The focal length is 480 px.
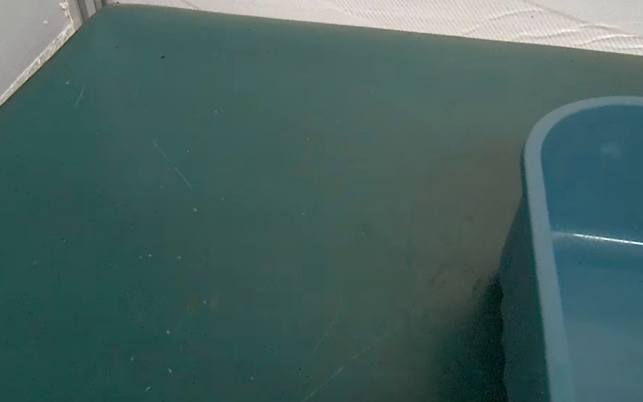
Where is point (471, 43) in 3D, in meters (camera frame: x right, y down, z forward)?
(0.107, -0.106, 0.401)

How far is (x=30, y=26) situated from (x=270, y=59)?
202 millimetres

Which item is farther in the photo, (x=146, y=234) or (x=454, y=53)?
(x=454, y=53)

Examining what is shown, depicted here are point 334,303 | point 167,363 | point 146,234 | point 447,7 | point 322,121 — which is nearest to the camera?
point 167,363

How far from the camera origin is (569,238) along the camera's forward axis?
0.242m

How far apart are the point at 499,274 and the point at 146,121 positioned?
228 mm

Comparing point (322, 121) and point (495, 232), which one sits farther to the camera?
point (322, 121)

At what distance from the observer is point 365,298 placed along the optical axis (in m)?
0.222

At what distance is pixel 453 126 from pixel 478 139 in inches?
0.70

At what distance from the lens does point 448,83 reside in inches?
14.14

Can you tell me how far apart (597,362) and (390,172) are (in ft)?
0.439

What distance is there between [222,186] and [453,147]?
0.456 feet

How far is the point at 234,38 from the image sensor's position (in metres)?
0.400

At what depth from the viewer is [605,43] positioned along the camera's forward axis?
1.363 ft

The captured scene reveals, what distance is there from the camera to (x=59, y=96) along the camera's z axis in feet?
1.083

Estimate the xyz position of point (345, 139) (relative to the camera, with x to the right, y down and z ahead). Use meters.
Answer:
(0.011, -0.033, 0.308)

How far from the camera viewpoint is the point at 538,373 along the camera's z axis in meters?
0.137

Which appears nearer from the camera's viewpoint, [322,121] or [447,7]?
[322,121]

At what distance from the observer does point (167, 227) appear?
245mm

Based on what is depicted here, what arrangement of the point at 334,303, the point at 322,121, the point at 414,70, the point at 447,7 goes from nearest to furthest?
the point at 334,303, the point at 322,121, the point at 414,70, the point at 447,7

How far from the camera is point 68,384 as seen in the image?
0.177 m

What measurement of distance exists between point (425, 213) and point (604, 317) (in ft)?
0.291

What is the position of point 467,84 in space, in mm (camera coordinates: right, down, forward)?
(94, -70, 359)
